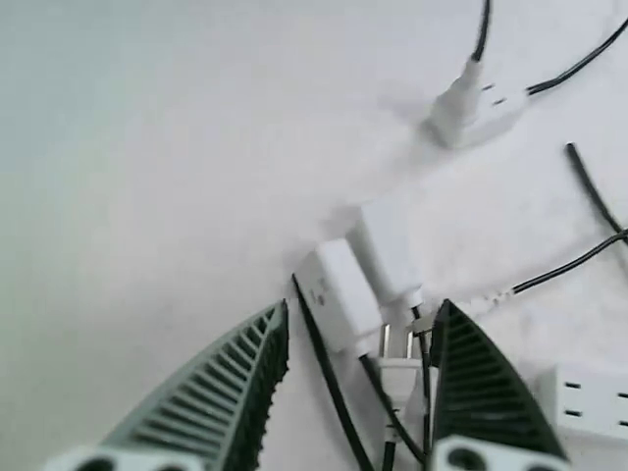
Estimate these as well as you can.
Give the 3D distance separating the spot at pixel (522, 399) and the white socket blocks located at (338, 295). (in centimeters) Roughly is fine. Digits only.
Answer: 11
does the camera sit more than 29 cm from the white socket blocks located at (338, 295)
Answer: no
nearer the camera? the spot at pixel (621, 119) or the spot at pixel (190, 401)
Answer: spot at pixel (190, 401)
